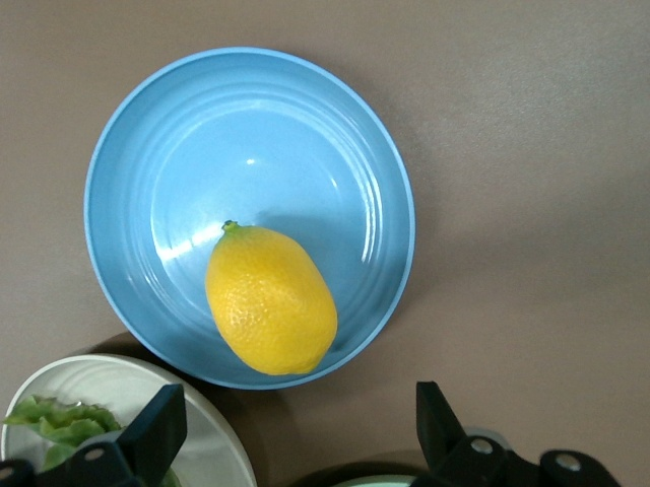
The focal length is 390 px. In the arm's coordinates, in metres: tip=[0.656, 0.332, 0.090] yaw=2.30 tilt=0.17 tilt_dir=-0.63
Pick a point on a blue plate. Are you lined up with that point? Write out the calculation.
Blue plate: pixel (255, 122)
Going straight down, the gripper lands at: (317, 350)
Gap right in the picture ≈ -0.044 m
Gap up in the picture ≈ 0.121 m
Picture right, in the arm's axes = (cos(yaw), sin(yaw)) = (cos(2.30), sin(2.30)) = (-0.666, 0.746)
Picture up, in the arm's axes = (-sin(yaw), cos(yaw)) = (-0.746, -0.666)
Move = gap right * picture right + gap up * picture up = -0.044 * (-0.666, 0.746) + 0.121 * (-0.746, -0.666) = (-0.061, -0.113) m
Goal = tip + move = (0.656, 0.332) + (-0.061, -0.113) = (0.595, 0.219) m
Length of the move = sqrt((-0.061)^2 + (-0.113)^2) = 0.128 m
Lined up (within 0.02 m)? 0.128 >= 0.02, so no
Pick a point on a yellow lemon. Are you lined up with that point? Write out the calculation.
Yellow lemon: pixel (271, 298)
Going straight down, the gripper lands at: (317, 350)
Gap right in the picture ≈ -0.020 m
Gap up in the picture ≈ 0.029 m
Picture right, in the arm's axes = (cos(yaw), sin(yaw)) = (cos(2.30), sin(2.30)) = (-0.666, 0.746)
Picture up, in the arm's axes = (-sin(yaw), cos(yaw)) = (-0.746, -0.666)
Move = gap right * picture right + gap up * picture up = -0.020 * (-0.666, 0.746) + 0.029 * (-0.746, -0.666) = (-0.008, -0.034) m
Goal = tip + move = (0.656, 0.332) + (-0.008, -0.034) = (0.648, 0.298) m
Length of the move = sqrt((-0.008)^2 + (-0.034)^2) = 0.035 m
Lined up (within 0.02 m)? 0.035 >= 0.02, so no
